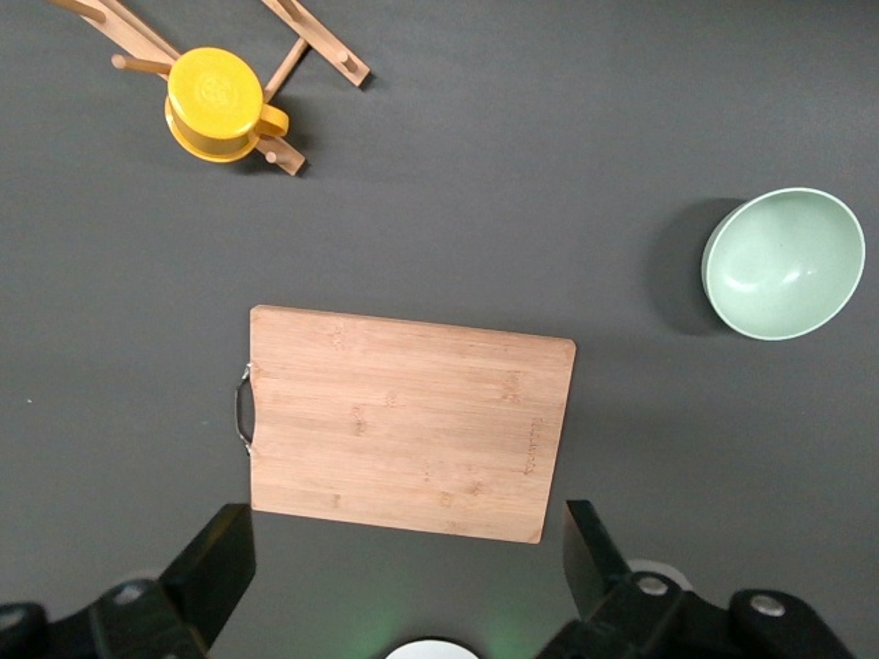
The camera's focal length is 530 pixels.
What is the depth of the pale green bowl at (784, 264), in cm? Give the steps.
Physical span ≈ 13.1 cm
Edges: (752, 199), (816, 328)
Apparent span = √((816 − 752)² + (328 − 199)²) = 144 px
Depth = focal length × physical span ÷ apparent span = 530 × 13.1 ÷ 144 = 48.2 cm
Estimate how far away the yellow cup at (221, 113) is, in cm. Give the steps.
Physical span ≈ 8.9 cm
Edges: (179, 58), (250, 152)
Apparent span = √((250 − 179)² + (152 − 58)²) = 118 px
Depth = focal length × physical span ÷ apparent span = 530 × 8.9 ÷ 118 = 40.0 cm
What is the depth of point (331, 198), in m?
0.514
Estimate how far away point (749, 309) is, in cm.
50.3
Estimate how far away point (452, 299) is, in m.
0.536
